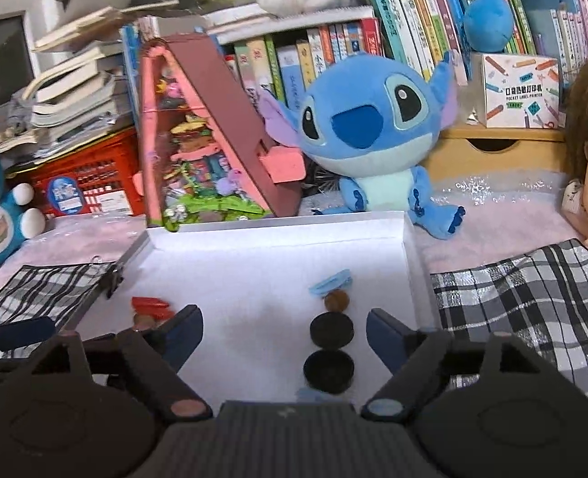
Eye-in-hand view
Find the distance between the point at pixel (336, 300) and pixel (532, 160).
32.7 centimetres
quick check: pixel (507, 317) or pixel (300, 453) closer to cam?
pixel (300, 453)
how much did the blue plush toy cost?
i can't tell its price from the photo.
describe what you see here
a black gripper is over a white tray holding a few small objects, with a blue plush toy, a toy-filled pink display and rows of books behind it.
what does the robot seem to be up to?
it looks like it's picking up or sorting the small objects in the white tray.
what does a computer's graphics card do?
it renders the images and video that get shown on the screen.
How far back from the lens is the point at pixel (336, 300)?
26.0 centimetres
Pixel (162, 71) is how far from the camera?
29.0 centimetres
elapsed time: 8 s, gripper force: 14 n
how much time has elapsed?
8 seconds
